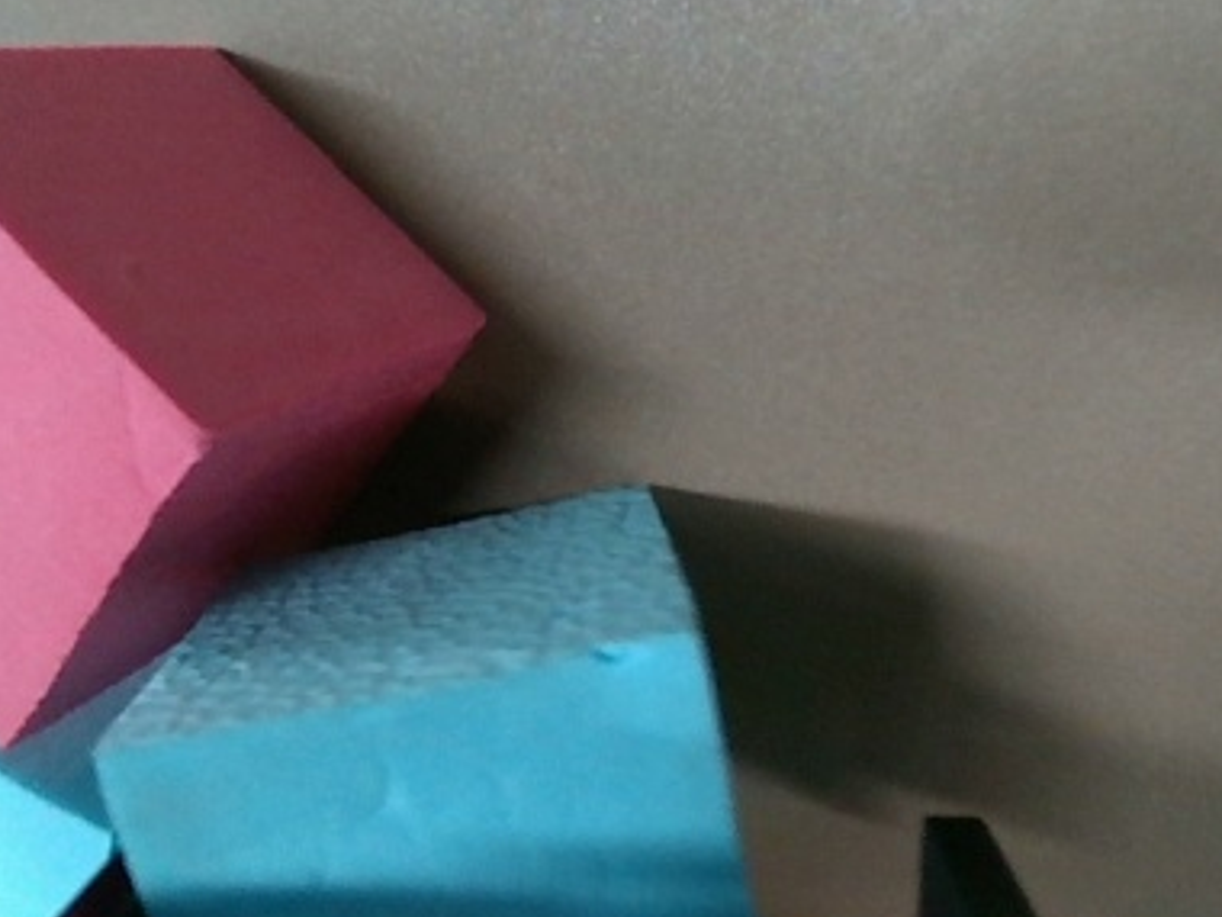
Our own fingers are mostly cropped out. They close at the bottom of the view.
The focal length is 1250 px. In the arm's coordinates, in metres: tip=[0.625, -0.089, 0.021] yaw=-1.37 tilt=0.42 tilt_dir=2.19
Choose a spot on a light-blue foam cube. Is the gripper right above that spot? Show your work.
Light-blue foam cube: pixel (435, 899)
Spot straight below the gripper: (571, 884)
Offset right in the picture ≈ 0.004 m
Offset up in the picture ≈ 0.023 m
Picture right, in the arm's axes = (cos(yaw), sin(yaw)) = (cos(-1.37), sin(-1.37)) = (0.199, -0.980)
Picture up, in the arm's axes = (-sin(yaw), cos(yaw)) = (0.980, 0.199)
Move = offset right * picture right + offset up * picture up = 0.004 * (0.199, -0.980) + 0.023 * (0.980, 0.199) = (0.023, 0.001) m
New position = tip + move = (0.625, -0.089) + (0.023, 0.001) = (0.648, -0.088) m
Distance to move = sqrt(0.023^2 + 0.001^2) = 0.023 m
Lined up (within 0.02 m)? 0.023 >= 0.02, so no
